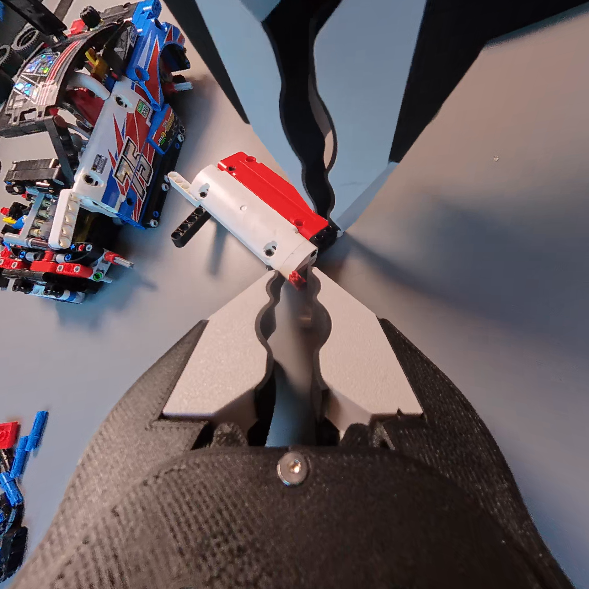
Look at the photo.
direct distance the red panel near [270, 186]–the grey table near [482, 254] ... 0.128 m.
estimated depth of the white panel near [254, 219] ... 0.152 m.
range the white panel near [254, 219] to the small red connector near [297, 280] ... 0.047 m.
